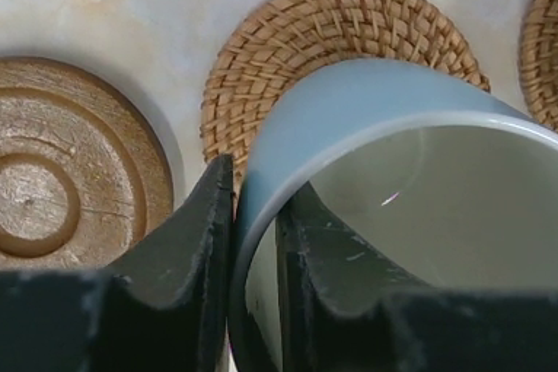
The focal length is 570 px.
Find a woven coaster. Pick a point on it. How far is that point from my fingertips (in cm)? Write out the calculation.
Where the fingertips would meet: pixel (258, 175), depth ≈ 14.9 cm
Woven coaster: pixel (327, 21), depth ≈ 20.1 cm
Ahead = object depth − fingertip depth = 20.1 − 14.9 = 5.2 cm
Right of the fingertips ≈ 2.4 cm
Down from the fingertips ≈ -4.7 cm
Distance = √(ahead² + right² + down²) = √(5.2² + 2.4² + (-4.7)²) = 7.4 cm
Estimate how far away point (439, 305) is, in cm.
3.3
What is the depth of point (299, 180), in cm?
10.5
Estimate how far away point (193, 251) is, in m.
0.09
